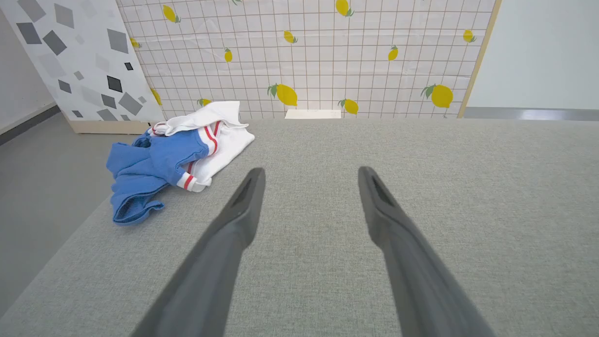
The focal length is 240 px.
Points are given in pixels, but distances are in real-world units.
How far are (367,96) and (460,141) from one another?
1.968 feet

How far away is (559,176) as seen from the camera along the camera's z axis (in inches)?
10.93

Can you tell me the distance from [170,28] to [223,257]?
102.1 centimetres

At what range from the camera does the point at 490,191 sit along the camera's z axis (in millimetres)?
265

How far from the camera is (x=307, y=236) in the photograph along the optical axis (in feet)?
0.79

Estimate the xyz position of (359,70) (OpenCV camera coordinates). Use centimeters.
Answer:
(21.7, -35.8, 84.6)

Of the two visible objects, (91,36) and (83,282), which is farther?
(91,36)

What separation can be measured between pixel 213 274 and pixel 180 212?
0.817 ft

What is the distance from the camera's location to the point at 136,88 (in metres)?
1.00

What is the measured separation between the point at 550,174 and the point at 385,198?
0.34 m

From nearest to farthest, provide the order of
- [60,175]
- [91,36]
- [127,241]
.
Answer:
[127,241]
[91,36]
[60,175]

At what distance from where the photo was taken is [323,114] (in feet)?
3.08

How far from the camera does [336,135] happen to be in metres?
0.39

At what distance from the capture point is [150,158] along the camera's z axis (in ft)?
1.07

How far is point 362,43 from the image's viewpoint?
78.8 centimetres

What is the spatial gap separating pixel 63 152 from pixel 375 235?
157.5cm

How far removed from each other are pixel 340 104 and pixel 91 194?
1.02 m

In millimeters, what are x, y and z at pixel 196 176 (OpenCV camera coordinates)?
(-133, 10, 311)

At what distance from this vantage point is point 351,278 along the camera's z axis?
20.7 cm

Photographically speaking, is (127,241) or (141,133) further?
(141,133)

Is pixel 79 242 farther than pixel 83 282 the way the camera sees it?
Yes

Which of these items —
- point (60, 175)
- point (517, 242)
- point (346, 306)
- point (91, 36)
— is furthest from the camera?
point (60, 175)

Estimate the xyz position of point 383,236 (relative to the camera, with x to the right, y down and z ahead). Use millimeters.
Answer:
(28, 23, 81)
